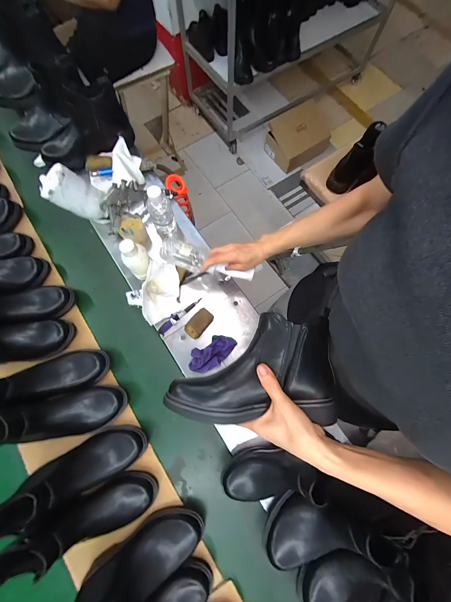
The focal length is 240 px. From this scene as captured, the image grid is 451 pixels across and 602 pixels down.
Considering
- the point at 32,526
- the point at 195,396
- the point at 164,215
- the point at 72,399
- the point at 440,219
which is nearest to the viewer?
the point at 440,219

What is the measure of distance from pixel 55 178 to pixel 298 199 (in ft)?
4.683

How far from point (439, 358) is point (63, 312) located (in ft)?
2.343

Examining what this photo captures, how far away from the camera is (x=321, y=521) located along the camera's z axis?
0.438 m

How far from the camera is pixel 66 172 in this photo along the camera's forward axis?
522 millimetres

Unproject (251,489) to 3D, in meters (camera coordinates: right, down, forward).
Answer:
(0.052, 0.370, 0.464)

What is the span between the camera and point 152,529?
1.511 ft

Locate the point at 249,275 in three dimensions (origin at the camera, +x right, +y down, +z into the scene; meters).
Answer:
(0.051, -0.055, 0.513)

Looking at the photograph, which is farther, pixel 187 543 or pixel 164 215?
pixel 164 215

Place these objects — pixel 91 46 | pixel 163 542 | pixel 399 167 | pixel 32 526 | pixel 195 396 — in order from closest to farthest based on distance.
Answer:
pixel 399 167 → pixel 195 396 → pixel 32 526 → pixel 163 542 → pixel 91 46

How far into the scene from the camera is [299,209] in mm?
1592

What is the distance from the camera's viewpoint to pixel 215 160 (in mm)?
1712

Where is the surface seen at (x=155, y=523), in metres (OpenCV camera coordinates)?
(-0.140, 0.441, 0.470)

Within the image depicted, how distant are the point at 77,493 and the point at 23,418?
17.2 cm

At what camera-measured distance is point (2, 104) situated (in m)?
0.764

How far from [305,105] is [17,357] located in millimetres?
2111

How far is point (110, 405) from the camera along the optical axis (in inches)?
21.19

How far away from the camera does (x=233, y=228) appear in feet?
5.263

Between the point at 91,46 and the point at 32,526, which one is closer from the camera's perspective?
the point at 32,526

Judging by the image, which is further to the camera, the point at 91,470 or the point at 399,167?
the point at 91,470

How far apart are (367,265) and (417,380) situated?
0.348 ft

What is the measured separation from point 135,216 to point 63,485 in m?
0.587

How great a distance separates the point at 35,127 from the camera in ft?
2.168
